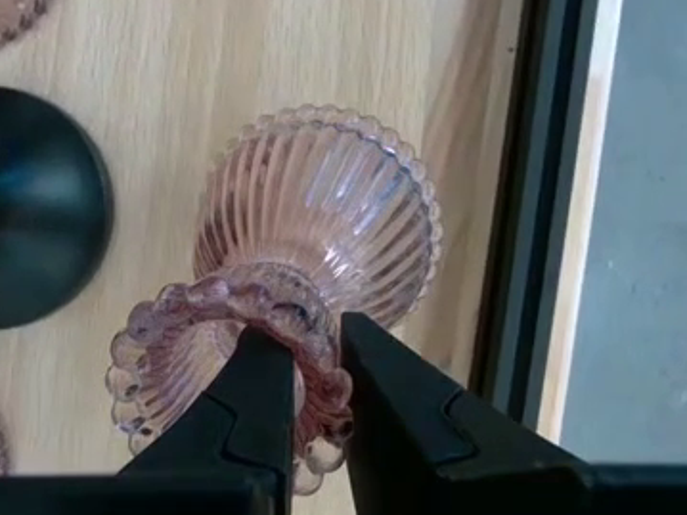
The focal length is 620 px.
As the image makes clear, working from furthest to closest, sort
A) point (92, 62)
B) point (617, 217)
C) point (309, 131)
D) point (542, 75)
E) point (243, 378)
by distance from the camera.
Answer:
1. point (617, 217)
2. point (542, 75)
3. point (92, 62)
4. point (309, 131)
5. point (243, 378)

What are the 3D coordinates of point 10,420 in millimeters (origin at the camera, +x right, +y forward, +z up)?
(-96, 170, -47)

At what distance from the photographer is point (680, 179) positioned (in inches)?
49.73

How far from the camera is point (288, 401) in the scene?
0.074 metres

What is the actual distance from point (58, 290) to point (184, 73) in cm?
7.2

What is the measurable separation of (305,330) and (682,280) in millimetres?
1343

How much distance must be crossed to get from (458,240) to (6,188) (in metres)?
0.161

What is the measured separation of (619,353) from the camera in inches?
49.03

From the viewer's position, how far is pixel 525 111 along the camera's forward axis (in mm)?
239

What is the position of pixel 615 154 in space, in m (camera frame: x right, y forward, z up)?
(0.502, 1.227, 0.195)

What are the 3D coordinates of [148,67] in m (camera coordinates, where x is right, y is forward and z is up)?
(-0.057, 0.176, 0.056)

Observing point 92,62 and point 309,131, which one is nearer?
point 309,131

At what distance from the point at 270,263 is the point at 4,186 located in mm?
86

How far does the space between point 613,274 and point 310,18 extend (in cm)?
117.1

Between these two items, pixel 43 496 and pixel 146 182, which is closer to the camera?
pixel 43 496

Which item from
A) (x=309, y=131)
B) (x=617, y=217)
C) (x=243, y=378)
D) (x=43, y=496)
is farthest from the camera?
(x=617, y=217)

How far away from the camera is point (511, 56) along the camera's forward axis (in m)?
0.247

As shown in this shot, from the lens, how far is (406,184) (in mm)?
146

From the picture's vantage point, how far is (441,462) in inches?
2.54

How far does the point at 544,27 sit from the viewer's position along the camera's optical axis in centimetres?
23.6

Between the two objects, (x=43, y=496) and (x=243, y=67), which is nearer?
(x=43, y=496)

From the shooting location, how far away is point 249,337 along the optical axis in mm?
94

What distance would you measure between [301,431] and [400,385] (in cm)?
2.1
